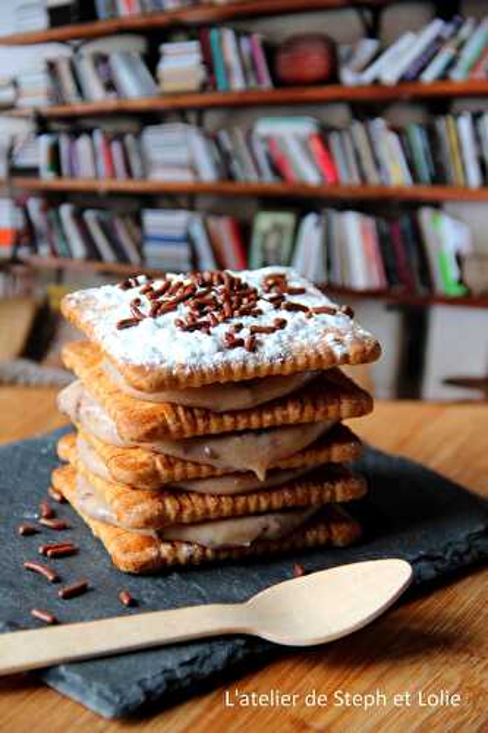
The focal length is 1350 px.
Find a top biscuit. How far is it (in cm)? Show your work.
Location: (217, 326)
Opposite edges: (65, 314), (375, 340)
Span in pixels = sqrt((375 - 65)**2 + (340 - 314)**2) = 311 px
True span ~ 7.2 cm
Depth = focal length * true span / span in pixels = 1350 * 7.2 / 311 = 31.3 cm
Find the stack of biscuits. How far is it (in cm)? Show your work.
Location: (211, 417)
Opposite edges: (56, 469), (378, 355)
Span in pixels = sqrt((378 - 56)**2 + (469 - 355)**2) = 342 px
True span ~ 7.9 cm
Depth = focal length * true span / span in pixels = 1350 * 7.9 / 342 = 31.2 cm
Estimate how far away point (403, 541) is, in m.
0.321
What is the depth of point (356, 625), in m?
0.286
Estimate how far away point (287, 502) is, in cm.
31.3
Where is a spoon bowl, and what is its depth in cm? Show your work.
Location: (328, 601)
Opposite edges: (249, 631), (411, 575)
Span in pixels = sqrt((411 - 249)**2 + (631 - 575)**2) = 171 px
True span ~ 3.7 cm
Depth = focal length * true span / span in pixels = 1350 * 3.7 / 171 = 29.2 cm
